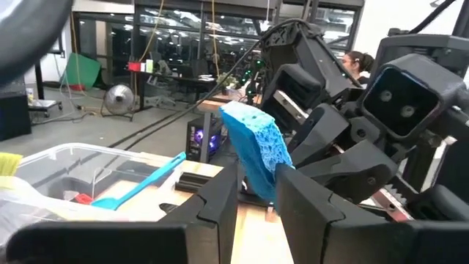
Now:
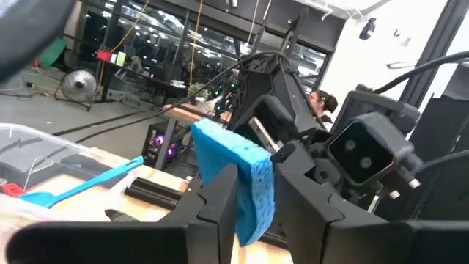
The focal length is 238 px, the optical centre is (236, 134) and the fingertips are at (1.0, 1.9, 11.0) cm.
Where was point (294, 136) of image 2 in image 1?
[326, 101]
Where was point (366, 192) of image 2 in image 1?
[415, 144]
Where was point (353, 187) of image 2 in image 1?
[397, 140]
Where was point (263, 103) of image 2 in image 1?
[283, 72]
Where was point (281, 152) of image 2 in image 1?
[310, 118]
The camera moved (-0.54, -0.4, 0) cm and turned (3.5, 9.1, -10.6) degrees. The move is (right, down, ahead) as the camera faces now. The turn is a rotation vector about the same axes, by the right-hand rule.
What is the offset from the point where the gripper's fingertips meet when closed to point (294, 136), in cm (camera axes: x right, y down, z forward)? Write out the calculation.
Match in image 1: (326, 101)
Lens distortion: small
Corrected for the turn = (326, 101) rotated by (-3.5, -9.1, 10.6) degrees = (288, 130)
Disparity in x = 288 - 294 = -6 px, too small to triangulate
Estimated depth: about 22.8 cm
Right of the camera = (x - centre x) * depth / focal length = (294 - 236) * 22.8 / 238 = 5.6 cm
Down from the camera = (y - centre y) * depth / focal length = (136 - 134) * 22.8 / 238 = 0.2 cm
From the fingertips = (right, down, depth) - fingertips = (5.6, 0.2, 22.8) - (1.0, 1.9, 11.0) = (4.6, -1.7, 11.8) cm
Would closing now pinch that exact spot? no
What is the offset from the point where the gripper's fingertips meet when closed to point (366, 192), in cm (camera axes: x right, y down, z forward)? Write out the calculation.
Match in image 1: (415, 144)
Lens distortion: small
Corrected for the turn = (415, 144) rotated by (-3.5, -9.1, 10.6) degrees = (357, 184)
Disparity in x = 357 - 366 = -9 px, too small to triangulate
Estimated depth: about 19.0 cm
Right of the camera = (x - centre x) * depth / focal length = (366 - 236) * 19.0 / 238 = 10.4 cm
Down from the camera = (y - centre y) * depth / focal length = (192 - 134) * 19.0 / 238 = 4.6 cm
From the fingertips = (right, down, depth) - fingertips = (10.4, 4.6, 19.0) - (1.0, 1.9, 11.0) = (9.4, 2.7, 8.0) cm
Would closing now pinch that exact spot? no
